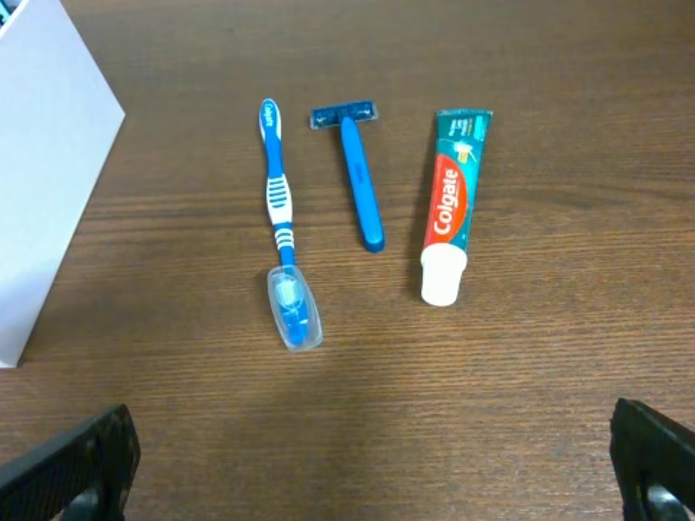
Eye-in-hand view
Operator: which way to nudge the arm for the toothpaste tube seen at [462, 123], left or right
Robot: Right
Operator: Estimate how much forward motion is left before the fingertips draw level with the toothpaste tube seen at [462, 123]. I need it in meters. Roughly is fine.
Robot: 0.22 meters
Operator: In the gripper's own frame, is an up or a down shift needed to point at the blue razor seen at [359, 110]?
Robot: Up
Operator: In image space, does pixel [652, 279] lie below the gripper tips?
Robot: No
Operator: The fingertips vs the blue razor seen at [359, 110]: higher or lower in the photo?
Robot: Lower
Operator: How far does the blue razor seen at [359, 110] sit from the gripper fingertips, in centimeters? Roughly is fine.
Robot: 25 centimeters
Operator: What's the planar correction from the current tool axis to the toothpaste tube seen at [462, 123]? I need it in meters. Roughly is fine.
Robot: Right: 0.06 meters; up: 0.03 meters
